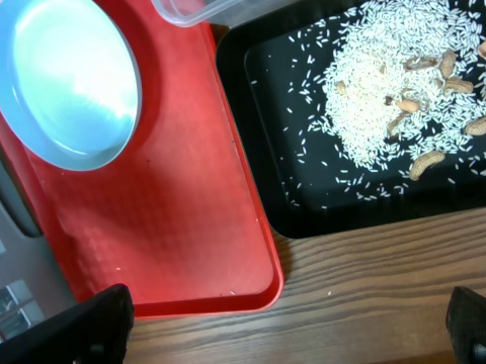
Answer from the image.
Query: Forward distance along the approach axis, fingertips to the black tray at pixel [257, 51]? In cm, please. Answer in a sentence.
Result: The fingertips would draw level with the black tray at pixel [257, 51] after a forward move of 24.4 centimeters.
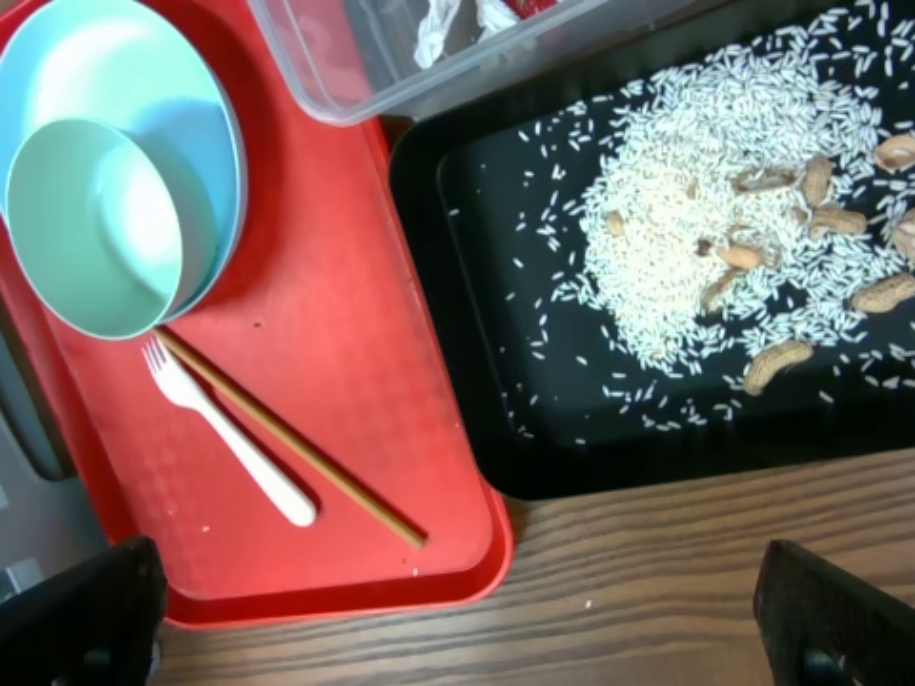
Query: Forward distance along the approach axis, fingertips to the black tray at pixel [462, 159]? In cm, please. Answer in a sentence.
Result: The fingertips would draw level with the black tray at pixel [462, 159] after a forward move of 24.7 centimeters.
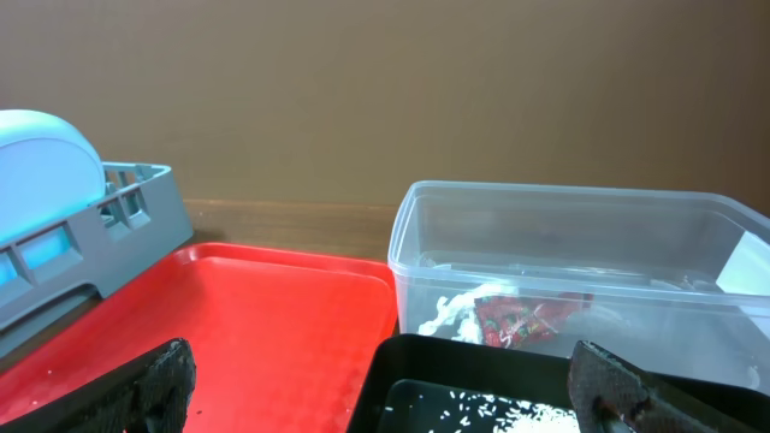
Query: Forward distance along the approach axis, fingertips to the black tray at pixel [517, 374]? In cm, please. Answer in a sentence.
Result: The fingertips would draw level with the black tray at pixel [517, 374] after a forward move of 14.6 centimeters.
